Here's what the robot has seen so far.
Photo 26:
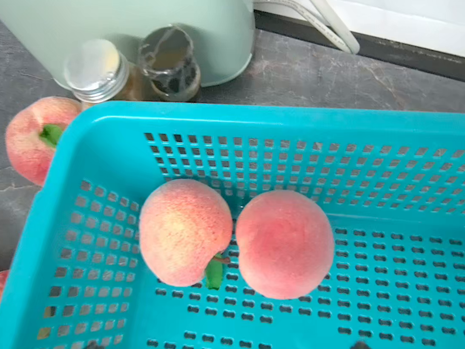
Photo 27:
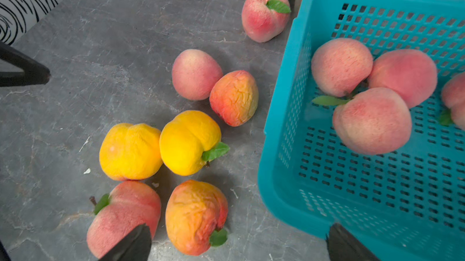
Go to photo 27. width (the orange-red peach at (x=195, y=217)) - 6.7 cm
